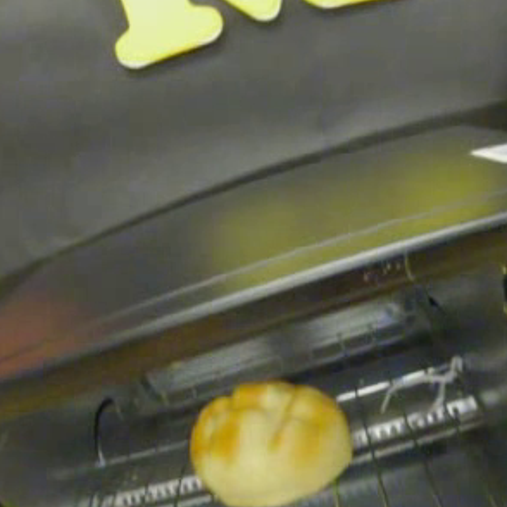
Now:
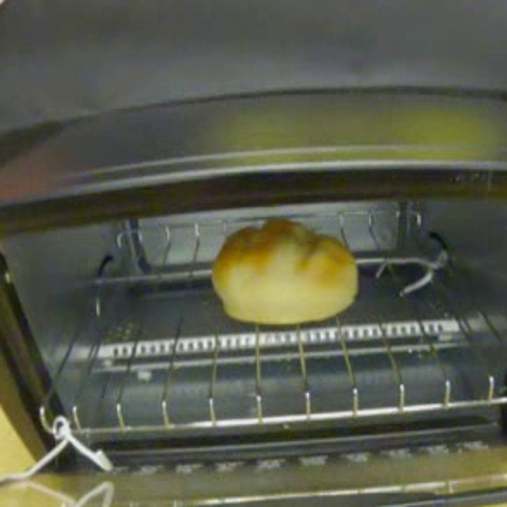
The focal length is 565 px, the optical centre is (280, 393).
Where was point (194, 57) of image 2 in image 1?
[154, 158]
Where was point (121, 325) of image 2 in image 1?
[128, 472]
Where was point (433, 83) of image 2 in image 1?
[404, 120]
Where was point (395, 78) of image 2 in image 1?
[363, 125]
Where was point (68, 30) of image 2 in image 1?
[25, 159]
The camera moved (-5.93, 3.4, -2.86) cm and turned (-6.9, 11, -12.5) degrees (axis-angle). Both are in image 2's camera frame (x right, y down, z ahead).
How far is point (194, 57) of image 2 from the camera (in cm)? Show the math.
Match in image 1: (154, 158)
Lens distortion: too large to triangulate
Estimated depth: about 46.2 cm
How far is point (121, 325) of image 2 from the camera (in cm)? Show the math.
Match in image 1: (128, 472)
Lens distortion: too large to triangulate
Estimated depth: about 36.0 cm
